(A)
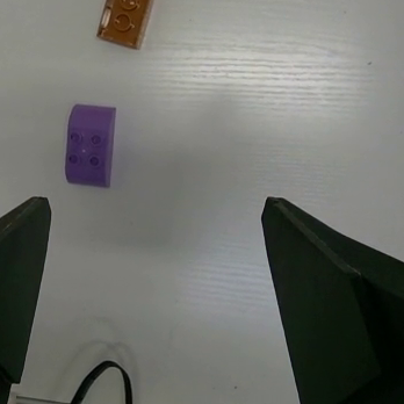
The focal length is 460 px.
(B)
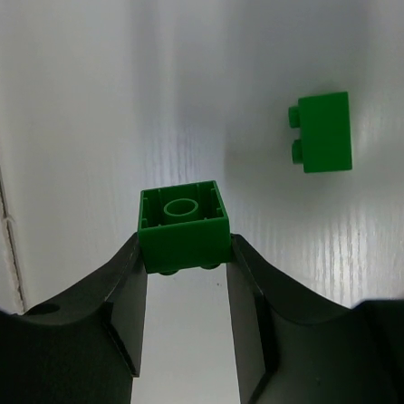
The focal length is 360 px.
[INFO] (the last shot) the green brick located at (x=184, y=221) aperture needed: 3.2 centimetres
